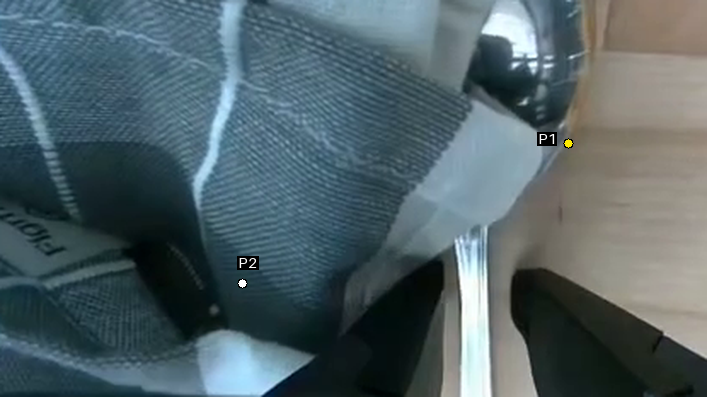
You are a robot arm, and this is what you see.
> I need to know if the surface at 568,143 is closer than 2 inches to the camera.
no
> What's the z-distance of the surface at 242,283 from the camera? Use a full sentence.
The scene depth at the surface at 242,283 is 3.7 inches.
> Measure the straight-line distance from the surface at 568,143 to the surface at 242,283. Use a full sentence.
The surface at 242,283 lies at a distance from the surface at 568,143 of about 2.3 inches.
